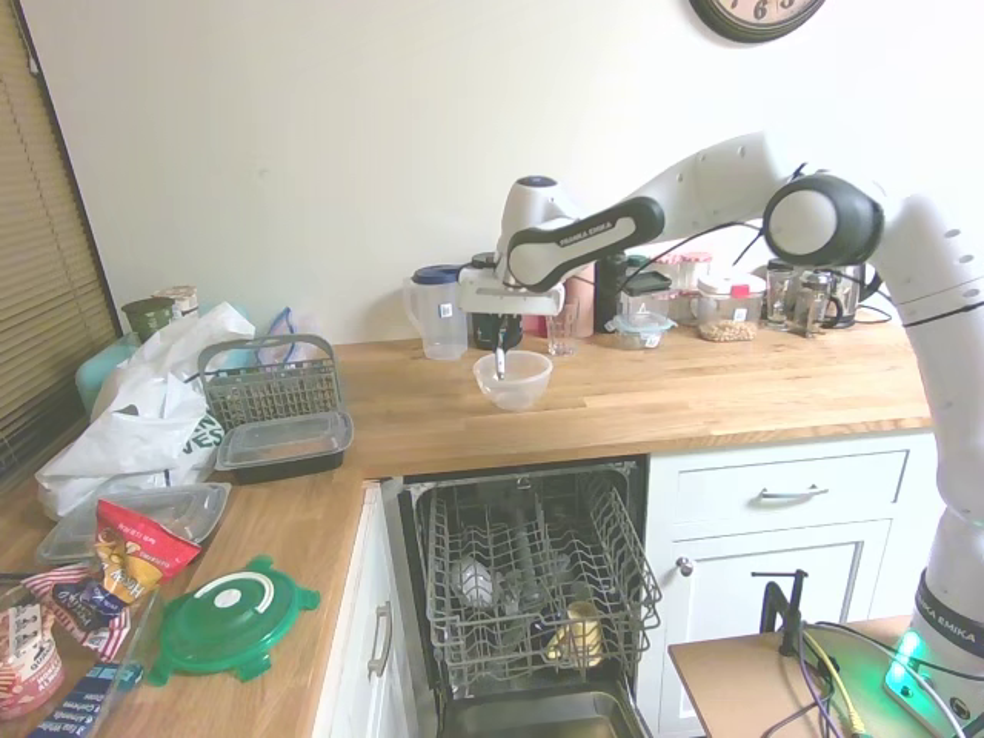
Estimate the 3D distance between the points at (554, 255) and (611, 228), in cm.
9.7
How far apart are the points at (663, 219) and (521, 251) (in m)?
0.214
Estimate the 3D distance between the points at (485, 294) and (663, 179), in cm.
39.5
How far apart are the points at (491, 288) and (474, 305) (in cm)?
4.5
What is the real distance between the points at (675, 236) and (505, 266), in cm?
32.2
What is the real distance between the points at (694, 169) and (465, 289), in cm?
44.5
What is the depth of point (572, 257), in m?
0.890
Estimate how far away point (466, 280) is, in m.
1.092
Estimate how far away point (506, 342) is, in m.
1.193
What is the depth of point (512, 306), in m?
1.134
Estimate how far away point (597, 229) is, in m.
0.855
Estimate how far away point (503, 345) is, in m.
1.199
